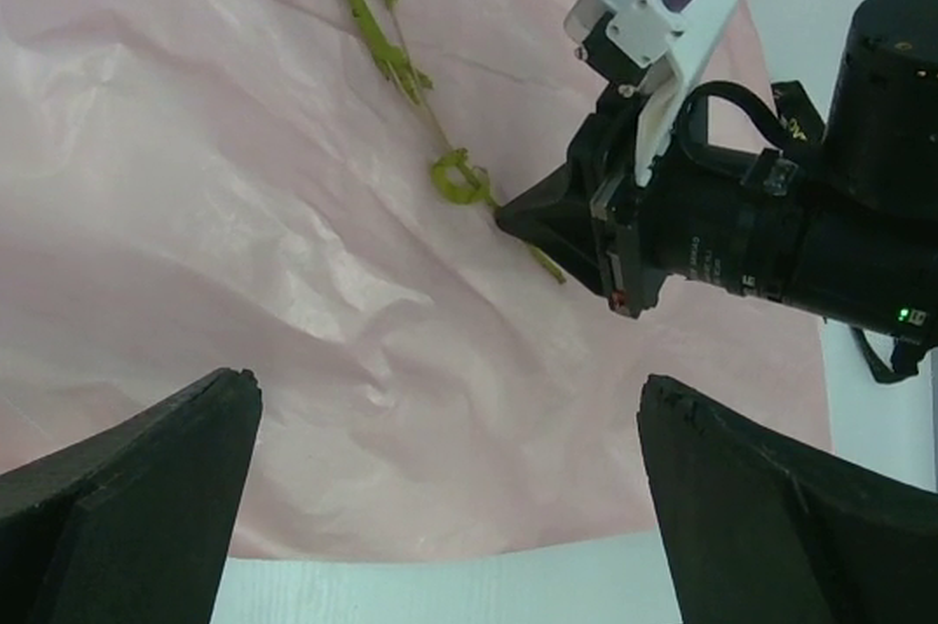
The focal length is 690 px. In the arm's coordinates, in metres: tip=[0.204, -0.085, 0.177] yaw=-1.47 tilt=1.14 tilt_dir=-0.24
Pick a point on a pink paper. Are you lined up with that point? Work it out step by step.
Pink paper: pixel (166, 185)
Spot straight below the gripper: (216, 399)
Offset right in the picture ≈ -0.026 m
Offset up in the picture ≈ 0.084 m
Picture right, in the arm's axes = (cos(yaw), sin(yaw)) = (cos(-1.47), sin(-1.47)) = (0.101, -0.995)
Picture up, in the arm's axes = (-sin(yaw), cos(yaw)) = (0.995, 0.101)
Move = offset right · picture right + offset up · picture up = -0.026 · (0.101, -0.995) + 0.084 · (0.995, 0.101) = (0.081, 0.034) m
Goal = tip + move = (0.204, -0.085) + (0.081, 0.034) = (0.285, -0.051) m
Distance to move = √(0.081² + 0.034²) = 0.088 m
Lined up (within 0.02 m)? 0.088 ≥ 0.02, so no
